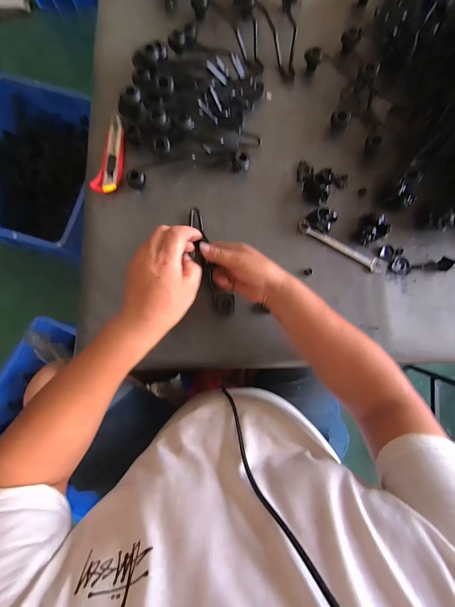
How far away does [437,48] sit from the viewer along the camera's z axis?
503mm

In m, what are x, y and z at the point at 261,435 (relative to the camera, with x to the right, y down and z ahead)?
(0.046, 0.177, 0.359)

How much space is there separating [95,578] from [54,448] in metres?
0.136

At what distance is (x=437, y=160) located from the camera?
0.492 metres

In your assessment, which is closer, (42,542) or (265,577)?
(265,577)

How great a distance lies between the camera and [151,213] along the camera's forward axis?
488 millimetres

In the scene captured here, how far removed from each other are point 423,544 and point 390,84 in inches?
29.18

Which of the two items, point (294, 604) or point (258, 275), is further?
point (258, 275)

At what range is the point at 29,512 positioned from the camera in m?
0.254

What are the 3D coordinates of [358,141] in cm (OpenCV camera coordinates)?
(24.9, -30.6, 50.9)

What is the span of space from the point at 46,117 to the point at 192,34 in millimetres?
838

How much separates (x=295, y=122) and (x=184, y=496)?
627mm

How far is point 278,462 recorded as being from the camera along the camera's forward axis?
1.017ft

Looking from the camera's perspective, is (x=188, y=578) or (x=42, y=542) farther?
(x=42, y=542)

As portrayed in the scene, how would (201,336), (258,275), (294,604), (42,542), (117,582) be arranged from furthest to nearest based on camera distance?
(201,336) → (258,275) → (42,542) → (117,582) → (294,604)

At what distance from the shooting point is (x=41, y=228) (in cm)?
108.7

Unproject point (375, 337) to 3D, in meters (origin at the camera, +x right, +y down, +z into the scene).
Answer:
(0.257, 0.058, 0.467)

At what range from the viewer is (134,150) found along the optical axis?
0.513 metres

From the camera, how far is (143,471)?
12.23 inches

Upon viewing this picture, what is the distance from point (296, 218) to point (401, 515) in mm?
430

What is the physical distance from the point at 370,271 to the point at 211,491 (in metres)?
0.428

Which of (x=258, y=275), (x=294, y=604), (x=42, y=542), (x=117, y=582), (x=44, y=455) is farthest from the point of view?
(x=258, y=275)

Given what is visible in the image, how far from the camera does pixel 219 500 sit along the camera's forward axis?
259 millimetres
